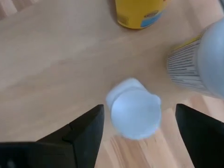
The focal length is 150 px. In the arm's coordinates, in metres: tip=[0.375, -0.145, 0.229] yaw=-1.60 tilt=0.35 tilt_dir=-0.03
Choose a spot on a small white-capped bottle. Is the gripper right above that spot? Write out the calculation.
Small white-capped bottle: at (134, 112)
Spot straight below the gripper: (142, 109)
Gap right in the picture ≈ -0.006 m
Gap up in the picture ≈ -0.002 m
Picture right, in the arm's axes = (cos(yaw), sin(yaw)) = (cos(-1.60), sin(-1.60)) = (-0.029, -1.000)
Picture up, in the arm's axes = (-sin(yaw), cos(yaw)) = (1.000, -0.029)
Move = gap right * picture right + gap up * picture up = -0.006 * (-0.029, -1.000) + (-0.002) * (1.000, -0.029) = (-0.002, 0.006) m
Target = tip + move = (0.375, -0.145) + (-0.002, 0.006) = (0.373, -0.139) m
Length of the move = sqrt((-0.002)^2 + 0.006^2) = 0.006 m
Lined up (within 0.02 m)? 0.006 < 0.02, so yes
